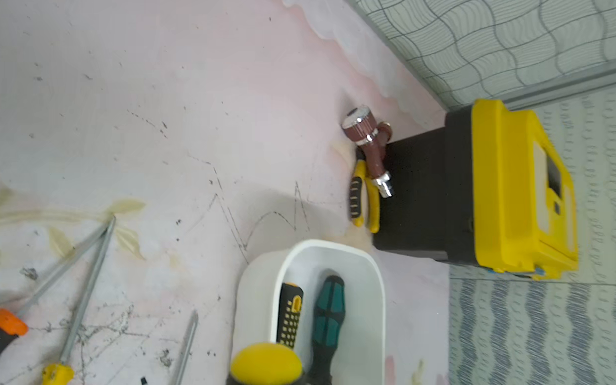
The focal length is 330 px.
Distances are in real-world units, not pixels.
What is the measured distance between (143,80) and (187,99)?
0.039 metres

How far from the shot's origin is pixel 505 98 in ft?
2.503

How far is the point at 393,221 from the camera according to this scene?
0.459 m

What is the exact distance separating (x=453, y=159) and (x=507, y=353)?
1.458 ft

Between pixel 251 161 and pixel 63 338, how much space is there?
20.6 centimetres

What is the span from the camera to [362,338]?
359 mm

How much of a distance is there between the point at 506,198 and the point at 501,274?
388 millimetres

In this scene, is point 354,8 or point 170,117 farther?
point 354,8

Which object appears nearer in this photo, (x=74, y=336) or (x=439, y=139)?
(x=74, y=336)

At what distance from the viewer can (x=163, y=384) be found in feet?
0.757

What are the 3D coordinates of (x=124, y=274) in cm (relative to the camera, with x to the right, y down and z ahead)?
(-13.3, 5.6, 22.1)

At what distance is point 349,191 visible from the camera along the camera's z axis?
450 millimetres

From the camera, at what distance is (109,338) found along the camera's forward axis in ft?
0.679

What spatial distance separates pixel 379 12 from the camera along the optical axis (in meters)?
0.570

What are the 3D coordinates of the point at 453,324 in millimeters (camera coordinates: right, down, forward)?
(299, 262, 724)

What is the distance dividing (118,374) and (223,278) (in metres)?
0.106

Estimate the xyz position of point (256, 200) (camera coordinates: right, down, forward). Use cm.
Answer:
(-5.3, 0.8, 32.6)

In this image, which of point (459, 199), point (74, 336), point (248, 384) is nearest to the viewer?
point (248, 384)

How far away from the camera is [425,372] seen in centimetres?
56.0

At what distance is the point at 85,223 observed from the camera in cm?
20.7

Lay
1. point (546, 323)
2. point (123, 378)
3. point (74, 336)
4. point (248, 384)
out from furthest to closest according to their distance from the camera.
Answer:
point (546, 323) > point (123, 378) > point (74, 336) > point (248, 384)

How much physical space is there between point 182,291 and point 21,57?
0.183 m
